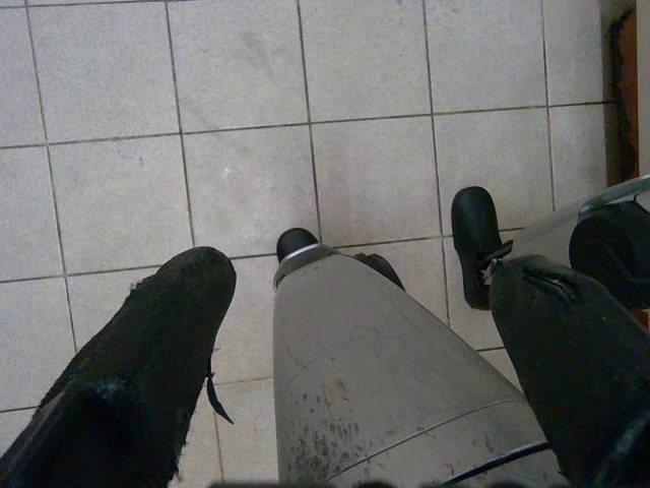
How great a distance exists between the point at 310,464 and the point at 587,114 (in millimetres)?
730

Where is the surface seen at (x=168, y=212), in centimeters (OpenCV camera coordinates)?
(-24.2, -4.8, 61.6)

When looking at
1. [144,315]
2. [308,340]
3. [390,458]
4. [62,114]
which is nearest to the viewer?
[144,315]

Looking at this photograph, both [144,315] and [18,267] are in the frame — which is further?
[18,267]

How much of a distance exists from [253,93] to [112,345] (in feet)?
1.973

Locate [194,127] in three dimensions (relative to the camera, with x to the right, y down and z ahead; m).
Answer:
(-0.200, -0.175, 0.610)

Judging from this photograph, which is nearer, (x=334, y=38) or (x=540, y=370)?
(x=540, y=370)

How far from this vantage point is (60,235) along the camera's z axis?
611 mm

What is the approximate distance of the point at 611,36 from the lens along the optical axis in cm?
63.8

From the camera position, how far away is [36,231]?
60.5 cm

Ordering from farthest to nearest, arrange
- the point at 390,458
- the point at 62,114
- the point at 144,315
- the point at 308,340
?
the point at 62,114
the point at 308,340
the point at 390,458
the point at 144,315

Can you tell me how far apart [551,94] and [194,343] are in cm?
72.0

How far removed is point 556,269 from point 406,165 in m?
0.572

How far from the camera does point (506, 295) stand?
93mm

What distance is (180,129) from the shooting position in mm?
609

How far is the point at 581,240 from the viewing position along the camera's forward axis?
1.177ft

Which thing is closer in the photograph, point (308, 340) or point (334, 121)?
point (308, 340)

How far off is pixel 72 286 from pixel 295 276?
502mm

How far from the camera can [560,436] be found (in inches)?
2.92

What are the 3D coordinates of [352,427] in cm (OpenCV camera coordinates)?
(0.6, 4.7, 10.7)

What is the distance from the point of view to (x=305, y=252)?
0.383 m

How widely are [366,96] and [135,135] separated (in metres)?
0.349

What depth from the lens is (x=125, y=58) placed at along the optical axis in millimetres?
595
